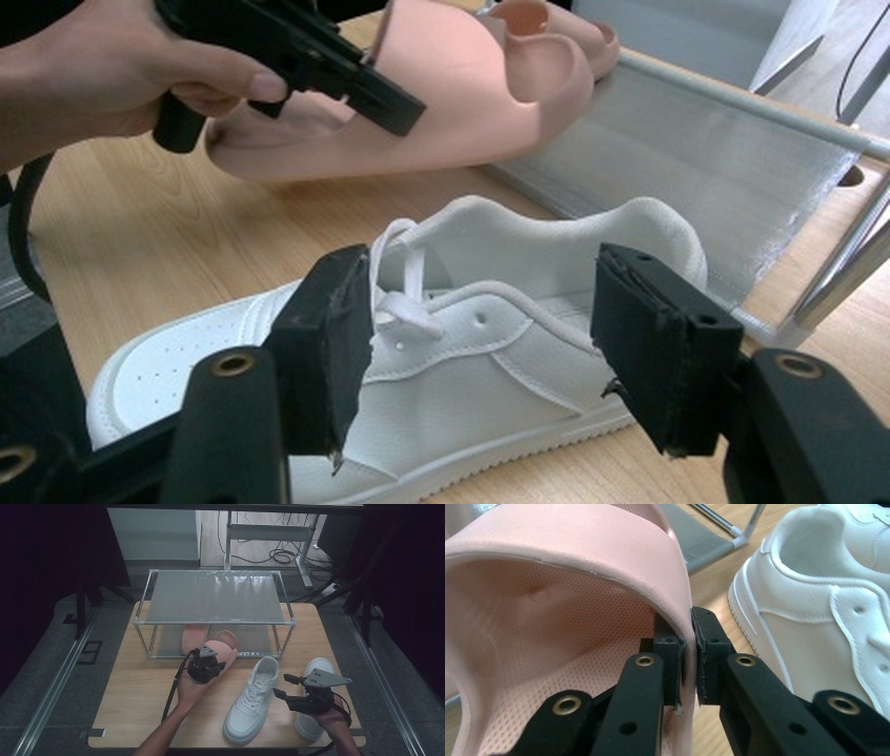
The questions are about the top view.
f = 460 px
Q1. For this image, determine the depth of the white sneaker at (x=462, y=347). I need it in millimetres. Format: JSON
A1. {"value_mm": 162}

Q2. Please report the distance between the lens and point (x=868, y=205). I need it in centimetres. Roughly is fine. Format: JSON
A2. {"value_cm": 34}

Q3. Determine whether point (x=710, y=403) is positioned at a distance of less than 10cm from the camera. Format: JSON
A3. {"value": true}

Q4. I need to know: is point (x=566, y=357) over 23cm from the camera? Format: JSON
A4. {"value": false}

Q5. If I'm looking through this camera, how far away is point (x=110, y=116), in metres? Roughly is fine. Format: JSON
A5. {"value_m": 0.23}

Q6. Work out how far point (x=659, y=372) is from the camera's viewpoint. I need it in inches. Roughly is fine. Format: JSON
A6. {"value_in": 3}

